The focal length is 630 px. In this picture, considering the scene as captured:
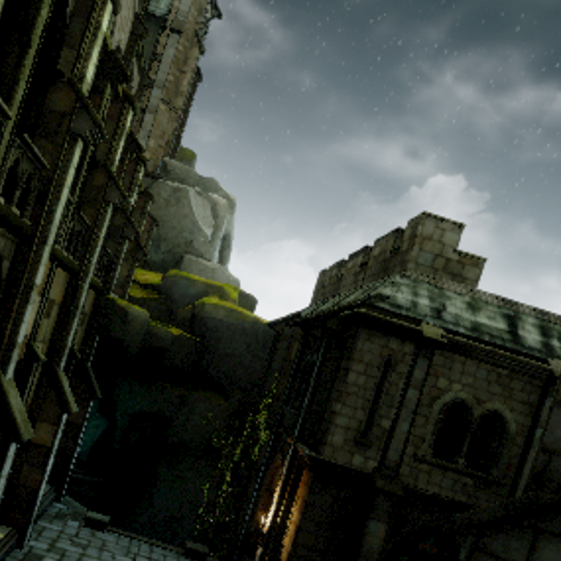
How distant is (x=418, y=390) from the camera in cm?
1812

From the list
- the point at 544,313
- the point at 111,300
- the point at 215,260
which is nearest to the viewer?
the point at 544,313

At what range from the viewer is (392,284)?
1922cm

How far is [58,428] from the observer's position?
18001mm

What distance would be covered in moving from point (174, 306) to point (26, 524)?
16.4 m

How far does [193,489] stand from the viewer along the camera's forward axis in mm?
27265

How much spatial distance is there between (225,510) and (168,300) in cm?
1154

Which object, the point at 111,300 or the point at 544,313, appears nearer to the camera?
the point at 544,313

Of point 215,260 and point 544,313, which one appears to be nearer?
point 544,313

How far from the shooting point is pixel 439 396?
59.6 feet

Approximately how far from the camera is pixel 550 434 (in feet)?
18.3

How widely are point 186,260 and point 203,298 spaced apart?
264 inches

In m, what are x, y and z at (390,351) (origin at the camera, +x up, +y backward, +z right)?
(-2.10, -18.23, 2.99)

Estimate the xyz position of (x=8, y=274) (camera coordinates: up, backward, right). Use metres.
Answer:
(0.10, -12.50, -5.65)

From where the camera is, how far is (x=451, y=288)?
65.2 feet

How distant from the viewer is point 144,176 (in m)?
40.3

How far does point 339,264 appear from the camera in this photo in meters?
30.1

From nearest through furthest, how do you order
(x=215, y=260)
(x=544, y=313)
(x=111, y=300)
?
(x=544, y=313)
(x=111, y=300)
(x=215, y=260)

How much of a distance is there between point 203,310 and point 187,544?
1220 cm

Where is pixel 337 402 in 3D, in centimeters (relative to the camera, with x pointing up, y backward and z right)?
(-352, -1784, 152)

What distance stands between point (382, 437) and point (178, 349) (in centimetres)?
1382

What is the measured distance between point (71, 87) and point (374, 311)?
9932 mm

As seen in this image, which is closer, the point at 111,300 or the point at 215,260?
the point at 111,300
